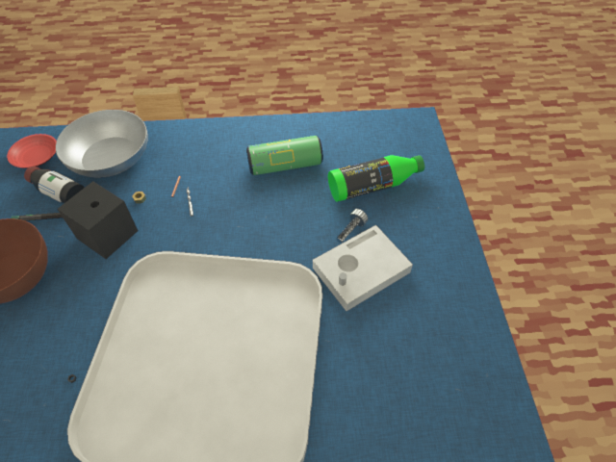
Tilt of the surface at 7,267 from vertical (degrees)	90
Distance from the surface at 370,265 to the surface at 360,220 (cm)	9
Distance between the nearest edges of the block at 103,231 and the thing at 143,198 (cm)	4
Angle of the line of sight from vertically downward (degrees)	37
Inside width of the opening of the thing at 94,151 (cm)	16
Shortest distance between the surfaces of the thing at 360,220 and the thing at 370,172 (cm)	3
